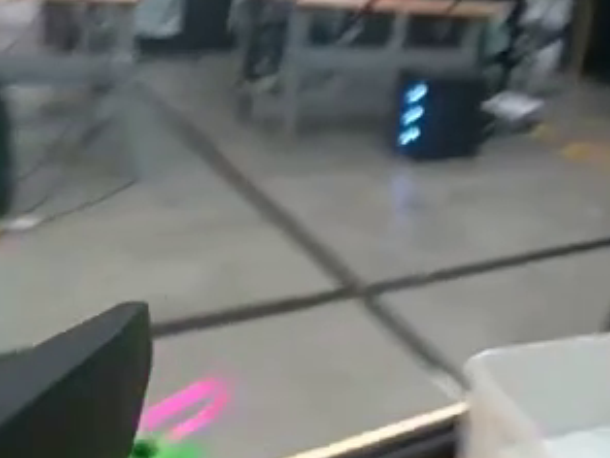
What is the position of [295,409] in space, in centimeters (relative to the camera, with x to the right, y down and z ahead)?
(-2.3, 48.3, 180.5)

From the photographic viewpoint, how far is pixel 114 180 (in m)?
3.099

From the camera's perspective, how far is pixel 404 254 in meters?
2.710

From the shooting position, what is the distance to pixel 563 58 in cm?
556.1

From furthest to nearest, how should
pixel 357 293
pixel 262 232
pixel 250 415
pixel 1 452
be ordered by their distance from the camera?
1. pixel 262 232
2. pixel 357 293
3. pixel 250 415
4. pixel 1 452

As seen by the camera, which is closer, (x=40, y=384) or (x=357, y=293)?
(x=40, y=384)

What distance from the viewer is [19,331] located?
200.6cm

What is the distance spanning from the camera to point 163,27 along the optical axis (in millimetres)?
4951

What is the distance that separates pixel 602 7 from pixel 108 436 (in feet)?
19.801

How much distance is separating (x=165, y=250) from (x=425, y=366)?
1.081m

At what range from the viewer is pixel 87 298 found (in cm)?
220.3

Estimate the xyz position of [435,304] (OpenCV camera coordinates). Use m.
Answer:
(0.469, 0.268, 2.374)

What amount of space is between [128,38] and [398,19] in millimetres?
1514

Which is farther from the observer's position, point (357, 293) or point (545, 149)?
point (545, 149)

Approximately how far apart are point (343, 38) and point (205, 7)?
181.0 cm

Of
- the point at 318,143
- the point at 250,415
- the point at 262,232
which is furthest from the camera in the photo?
the point at 318,143

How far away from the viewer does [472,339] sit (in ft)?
7.215

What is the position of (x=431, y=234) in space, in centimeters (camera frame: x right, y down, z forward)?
(56.1, 2.2, 292.8)

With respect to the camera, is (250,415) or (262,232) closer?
(250,415)

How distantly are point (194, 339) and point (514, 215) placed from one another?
1.824 m

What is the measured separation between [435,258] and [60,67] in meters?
1.748

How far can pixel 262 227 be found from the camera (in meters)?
2.801

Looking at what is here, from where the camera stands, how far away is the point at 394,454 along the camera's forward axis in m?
0.419
